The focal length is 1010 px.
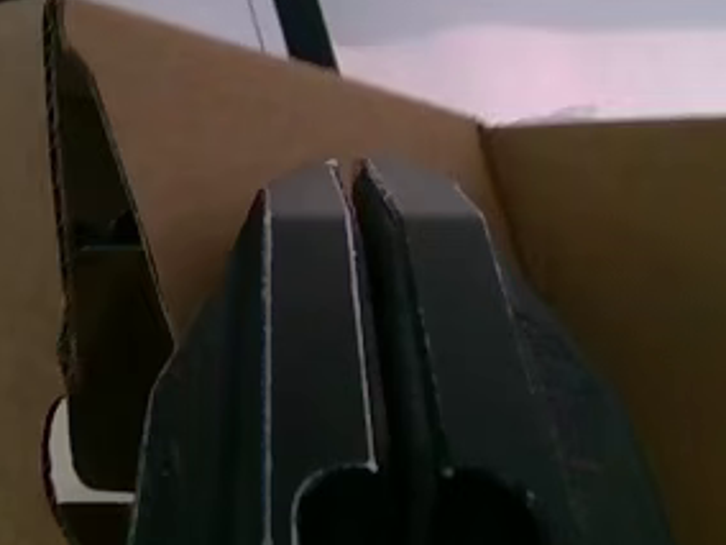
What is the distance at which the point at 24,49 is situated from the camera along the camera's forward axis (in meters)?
0.088

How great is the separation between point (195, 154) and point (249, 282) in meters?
0.024

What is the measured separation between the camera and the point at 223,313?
72mm

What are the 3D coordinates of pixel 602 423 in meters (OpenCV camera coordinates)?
(0.015, 0.010, 0.068)

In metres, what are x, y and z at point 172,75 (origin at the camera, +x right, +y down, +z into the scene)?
(-0.018, -0.019, 0.094)

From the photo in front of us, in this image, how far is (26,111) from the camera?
8.9 cm

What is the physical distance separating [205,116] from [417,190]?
2.4 centimetres

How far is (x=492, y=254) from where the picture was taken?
0.078 meters

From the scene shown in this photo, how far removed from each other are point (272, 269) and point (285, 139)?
3.7 cm

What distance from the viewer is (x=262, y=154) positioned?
0.334 ft

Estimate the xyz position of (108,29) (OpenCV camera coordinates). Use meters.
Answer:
(-0.024, -0.022, 0.089)

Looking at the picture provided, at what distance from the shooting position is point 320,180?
9.0 cm

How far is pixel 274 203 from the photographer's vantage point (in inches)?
3.18

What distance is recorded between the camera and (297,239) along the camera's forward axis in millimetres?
76

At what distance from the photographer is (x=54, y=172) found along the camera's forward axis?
88 millimetres
